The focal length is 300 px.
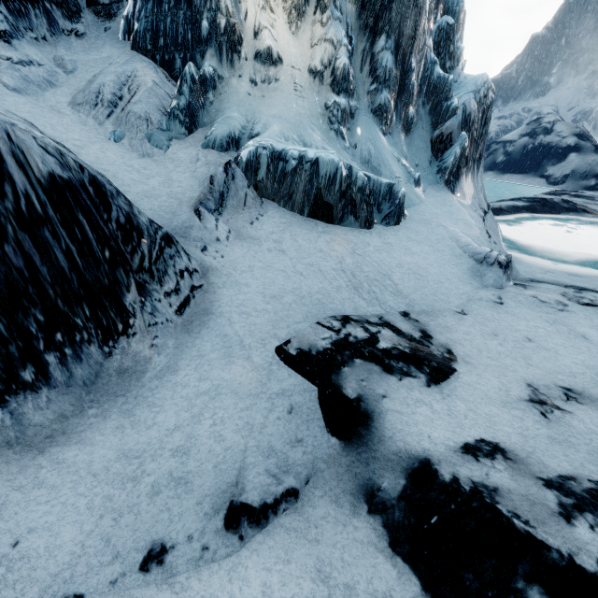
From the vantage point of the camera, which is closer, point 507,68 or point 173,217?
point 173,217

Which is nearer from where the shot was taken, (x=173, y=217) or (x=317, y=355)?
(x=317, y=355)

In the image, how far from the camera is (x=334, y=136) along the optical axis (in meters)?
8.78

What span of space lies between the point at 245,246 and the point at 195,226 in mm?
952

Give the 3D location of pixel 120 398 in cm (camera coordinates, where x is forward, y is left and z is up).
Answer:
(340, 204, -113)

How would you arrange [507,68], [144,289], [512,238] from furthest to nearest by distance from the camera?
1. [507,68]
2. [512,238]
3. [144,289]

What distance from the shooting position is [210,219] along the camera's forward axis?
5453mm

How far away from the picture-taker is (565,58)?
63.1m

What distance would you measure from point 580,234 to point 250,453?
19788 millimetres

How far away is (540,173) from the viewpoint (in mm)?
30875

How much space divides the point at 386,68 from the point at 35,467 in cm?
1266

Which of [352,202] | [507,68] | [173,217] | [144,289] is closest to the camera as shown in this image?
[144,289]

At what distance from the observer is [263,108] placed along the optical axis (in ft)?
27.4

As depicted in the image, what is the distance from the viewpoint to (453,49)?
13352 millimetres

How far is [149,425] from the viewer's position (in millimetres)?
3227

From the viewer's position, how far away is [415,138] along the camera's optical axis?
1125 cm

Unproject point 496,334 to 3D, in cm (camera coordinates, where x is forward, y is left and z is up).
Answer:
(548, -362, -66)

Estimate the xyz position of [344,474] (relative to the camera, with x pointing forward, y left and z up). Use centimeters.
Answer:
(311, -47, -182)

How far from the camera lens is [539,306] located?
6508mm

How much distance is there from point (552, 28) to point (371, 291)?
323 ft

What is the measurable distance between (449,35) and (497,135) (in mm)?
55429

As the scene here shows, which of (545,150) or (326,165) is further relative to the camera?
(545,150)

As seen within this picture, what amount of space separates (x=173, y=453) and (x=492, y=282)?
24.6 ft
